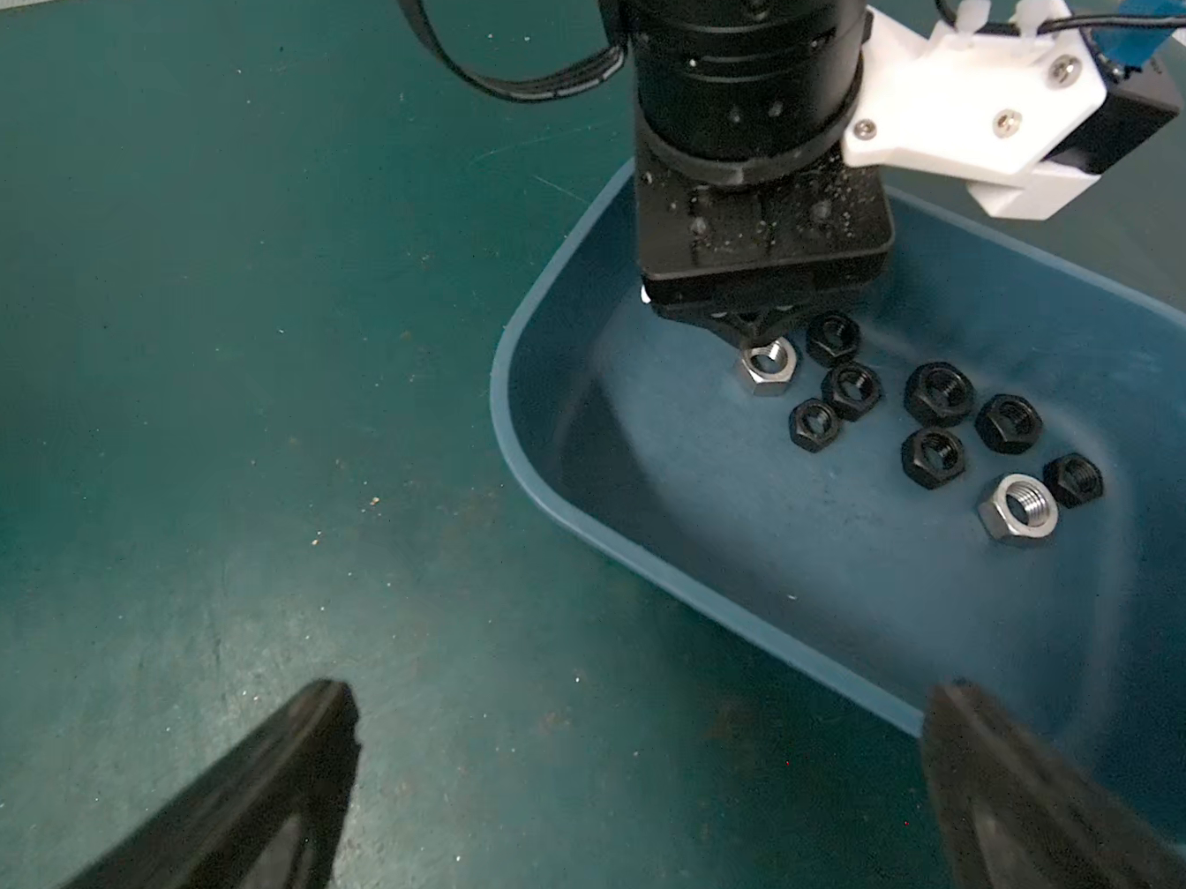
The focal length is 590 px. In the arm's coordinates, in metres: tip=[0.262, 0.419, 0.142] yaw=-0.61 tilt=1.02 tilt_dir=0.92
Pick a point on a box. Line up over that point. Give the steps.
Box: at (591, 451)
Where the gripper would land: (604, 749)
Offset right in the picture: about -0.008 m
Offset up in the picture: about 0.099 m
Picture right, in the arm's axes = (cos(yaw), sin(yaw)) = (cos(-0.61), sin(-0.61)) = (0.820, -0.573)
Picture up, in the arm's axes = (-sin(yaw), cos(yaw)) = (0.573, 0.820)
Move = offset right * picture right + offset up * picture up = -0.008 * (0.820, -0.573) + 0.099 * (0.573, 0.820) = (0.050, 0.086) m
Goal = tip + move = (0.262, 0.419) + (0.050, 0.086) = (0.312, 0.505) m
Length of the move = sqrt(0.050^2 + 0.086^2) = 0.099 m
Lined up before moving (within 0.02 m)? 0.099 >= 0.02, so no
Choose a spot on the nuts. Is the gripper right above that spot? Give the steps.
Nuts: at (935, 395)
Where the gripper would land: (604, 749)
Offset right in the picture: about 0.143 m
Offset up in the picture: about 0.128 m
Picture right, in the arm's axes = (cos(yaw), sin(yaw)) = (cos(-0.61), sin(-0.61)) = (0.820, -0.573)
Picture up, in the arm's axes = (-sin(yaw), cos(yaw)) = (0.573, 0.820)
Move = offset right * picture right + offset up * picture up = 0.143 * (0.820, -0.573) + 0.128 * (0.573, 0.820) = (0.191, 0.023) m
Goal = tip + move = (0.262, 0.419) + (0.191, 0.023) = (0.453, 0.442) m
Length of the move = sqrt(0.191^2 + 0.023^2) = 0.192 m
Lined up (within 0.02 m)? 0.192 >= 0.02, so no
